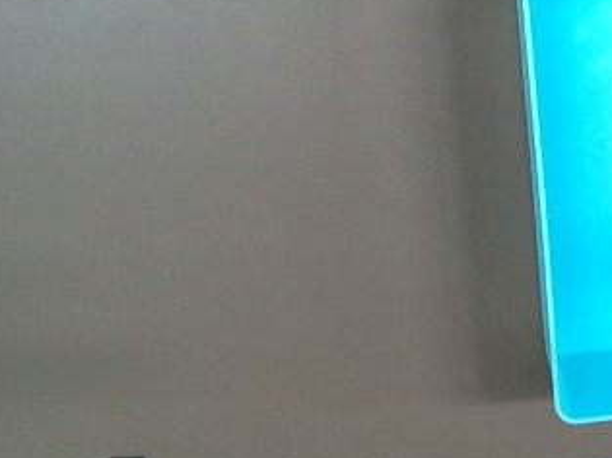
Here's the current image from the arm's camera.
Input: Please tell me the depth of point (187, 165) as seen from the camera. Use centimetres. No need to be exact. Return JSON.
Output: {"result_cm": 62}
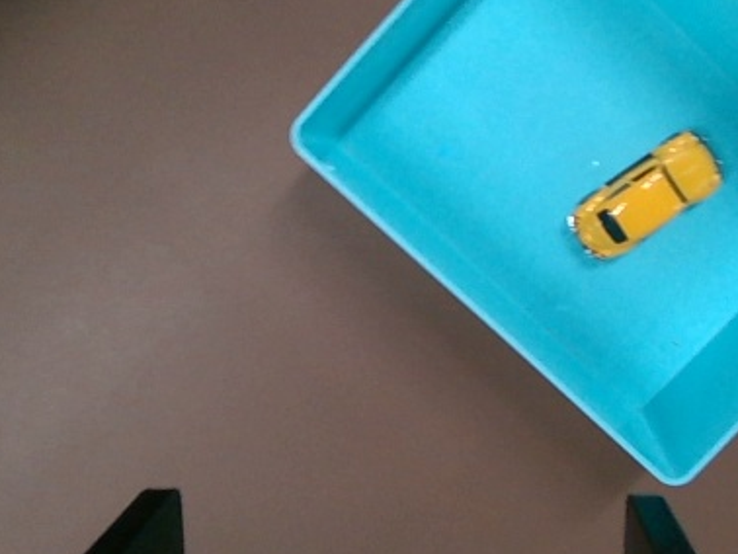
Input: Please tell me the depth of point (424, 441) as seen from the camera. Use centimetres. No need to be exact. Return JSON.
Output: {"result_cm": 57}
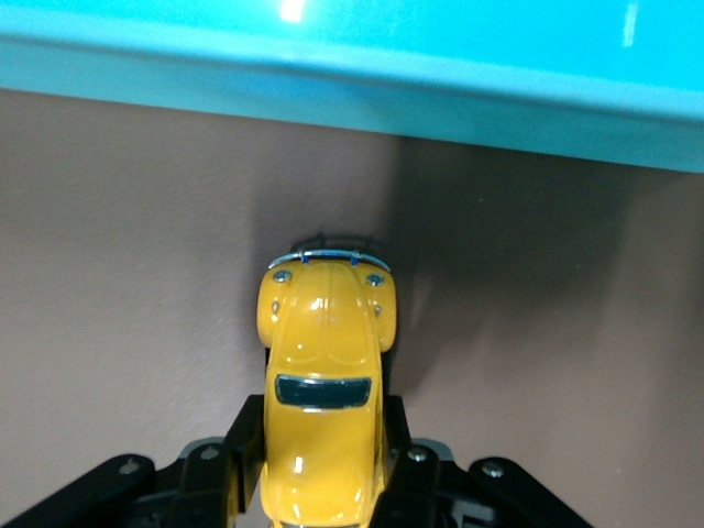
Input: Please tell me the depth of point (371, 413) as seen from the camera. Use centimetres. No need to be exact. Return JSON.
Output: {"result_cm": 14}
